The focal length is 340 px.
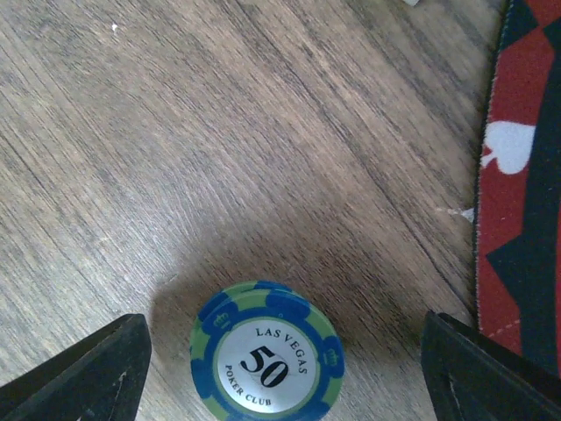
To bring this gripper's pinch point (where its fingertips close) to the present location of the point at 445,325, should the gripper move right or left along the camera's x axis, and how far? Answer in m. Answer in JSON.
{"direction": "right", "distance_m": 0.038}

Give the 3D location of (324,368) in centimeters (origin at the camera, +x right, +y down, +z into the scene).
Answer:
(1.2, 4.2, 9.0)

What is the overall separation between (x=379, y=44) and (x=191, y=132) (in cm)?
5.6

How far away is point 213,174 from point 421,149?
0.058 metres

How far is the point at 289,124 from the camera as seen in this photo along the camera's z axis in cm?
9.4

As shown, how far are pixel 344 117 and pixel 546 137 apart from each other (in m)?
0.052

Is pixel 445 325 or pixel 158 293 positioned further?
pixel 158 293

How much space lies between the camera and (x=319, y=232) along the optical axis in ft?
0.317

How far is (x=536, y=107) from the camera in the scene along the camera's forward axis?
0.286 feet

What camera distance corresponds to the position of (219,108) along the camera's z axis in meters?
0.095

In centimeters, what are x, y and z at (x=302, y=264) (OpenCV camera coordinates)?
(0.7, 1.5, 9.8)

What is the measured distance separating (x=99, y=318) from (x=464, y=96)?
0.402ft

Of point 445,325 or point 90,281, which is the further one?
point 90,281

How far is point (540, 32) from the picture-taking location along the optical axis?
0.085 m

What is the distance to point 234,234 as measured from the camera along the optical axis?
0.098 m

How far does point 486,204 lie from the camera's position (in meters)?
0.090

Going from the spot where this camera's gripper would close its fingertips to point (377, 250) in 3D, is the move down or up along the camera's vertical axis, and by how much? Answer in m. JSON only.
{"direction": "up", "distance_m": 0.023}

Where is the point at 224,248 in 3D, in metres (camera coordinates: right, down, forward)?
(-0.016, 0.011, 0.099)

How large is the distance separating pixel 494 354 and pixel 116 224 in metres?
0.099

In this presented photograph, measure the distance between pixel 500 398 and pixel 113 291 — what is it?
9.9cm

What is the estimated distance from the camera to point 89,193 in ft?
0.326

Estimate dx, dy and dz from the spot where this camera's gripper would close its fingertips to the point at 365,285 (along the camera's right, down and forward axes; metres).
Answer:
(0.023, -0.013, 0.002)

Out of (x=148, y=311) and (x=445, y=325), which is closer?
(x=445, y=325)

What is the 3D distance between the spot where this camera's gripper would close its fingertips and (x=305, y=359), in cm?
0.9

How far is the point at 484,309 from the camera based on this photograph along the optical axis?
0.306 ft
